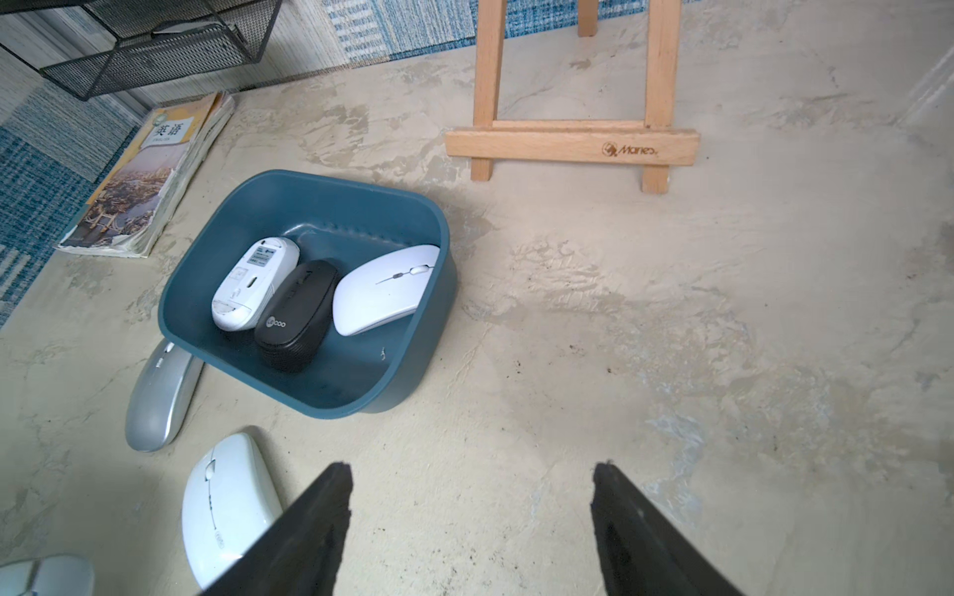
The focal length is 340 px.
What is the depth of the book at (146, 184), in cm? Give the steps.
Actual size: about 27.2 cm
Opposite edges: (99, 254), (207, 96)
Size in pixels = sqrt((207 - 99)^2 + (254 - 96)^2) = 191 px
Distance = focal length * actual size / size in pixels = 340 * 27.2 / 191 = 48.4 cm
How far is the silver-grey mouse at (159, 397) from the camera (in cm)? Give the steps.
Actual size: about 5.4 cm
Opposite edges: (134, 388), (187, 408)
Size in pixels = sqrt((187 - 134)^2 + (408 - 388)^2) = 57 px
Distance = focal length * actual size / size in pixels = 340 * 5.4 / 57 = 32.2 cm
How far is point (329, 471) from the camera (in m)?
0.088
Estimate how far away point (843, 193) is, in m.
0.247
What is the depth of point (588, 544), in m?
0.202
